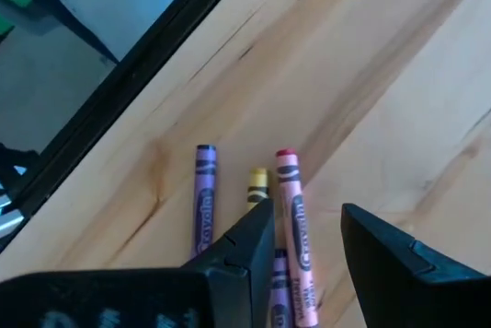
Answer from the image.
Does the red crayon at (287, 160) lie within 2 inches of the gripper's fingertips in a direct line?
A: Yes B: No

A

Getting the purple crayon at (205, 171) to the red crayon at (287, 160) means moving it which way on screen, right or left?
A: right B: left

A

is the yellow crayon at (258, 174) too far away for the fingertips if they can only reach 2 inches?
A: No B: Yes

A

Would the gripper's fingertips stop short of the purple crayon at (205, 171) on a forward move of 0.5 inches?
A: Yes B: No

A

